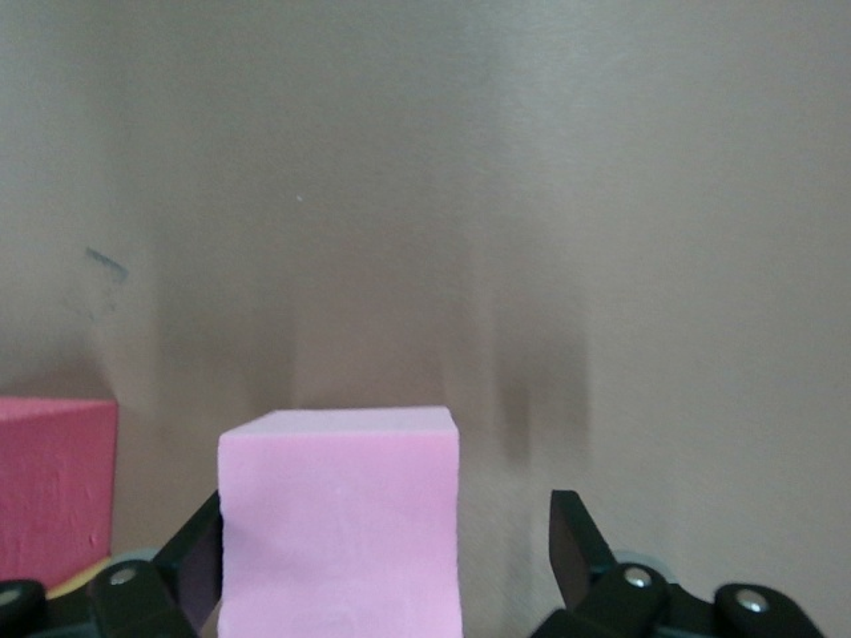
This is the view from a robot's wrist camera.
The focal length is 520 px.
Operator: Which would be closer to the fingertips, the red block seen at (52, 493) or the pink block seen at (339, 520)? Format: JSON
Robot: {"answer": "pink block"}
